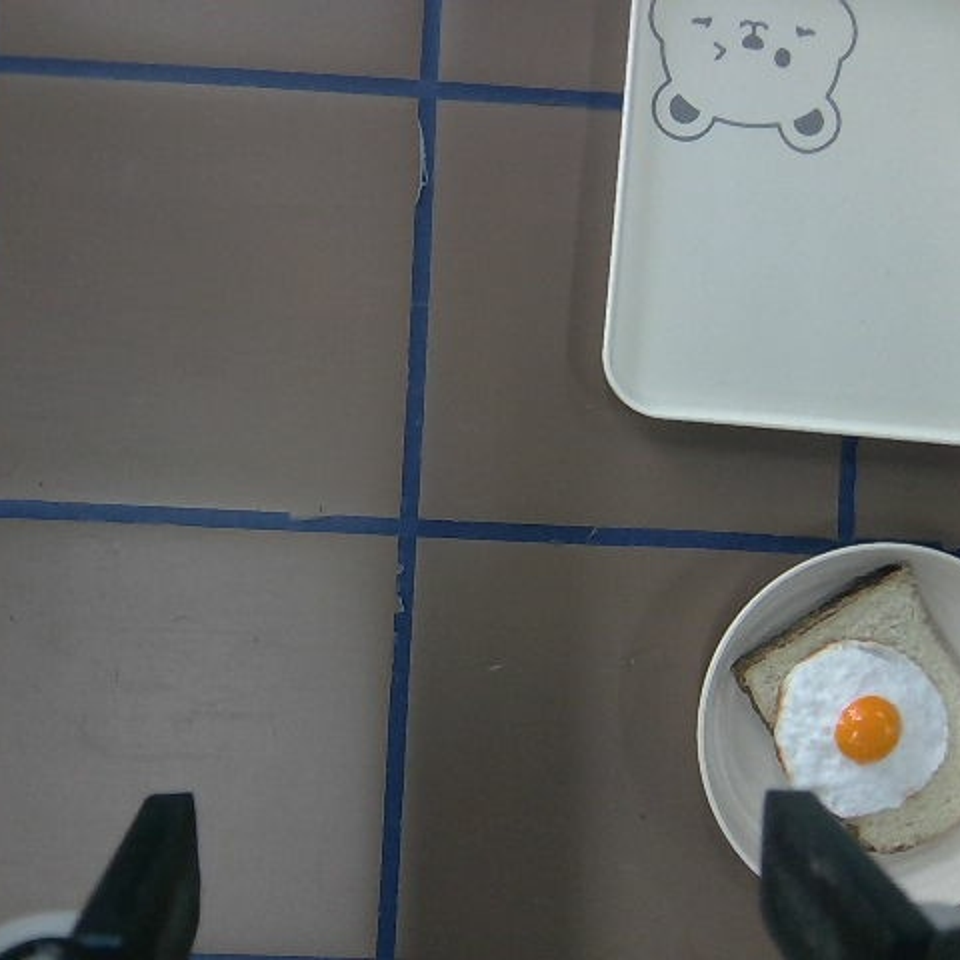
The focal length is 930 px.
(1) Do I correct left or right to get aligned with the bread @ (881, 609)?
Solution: Right, I think.
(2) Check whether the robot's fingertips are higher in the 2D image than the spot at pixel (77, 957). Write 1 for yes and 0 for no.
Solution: 1.
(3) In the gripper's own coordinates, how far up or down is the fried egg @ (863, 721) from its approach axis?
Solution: Go 9.9 centimetres down.
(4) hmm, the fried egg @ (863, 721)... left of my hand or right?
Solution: Easy: right.
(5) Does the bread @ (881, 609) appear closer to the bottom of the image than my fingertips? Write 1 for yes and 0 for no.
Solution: 0.
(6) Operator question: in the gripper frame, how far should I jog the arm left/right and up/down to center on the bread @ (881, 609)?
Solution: Go 23.8 centimetres right and 4.5 centimetres down.
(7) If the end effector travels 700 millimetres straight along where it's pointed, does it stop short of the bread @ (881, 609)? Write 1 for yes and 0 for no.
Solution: 0
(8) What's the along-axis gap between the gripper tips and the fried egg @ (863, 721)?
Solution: About 30.7 centimetres.
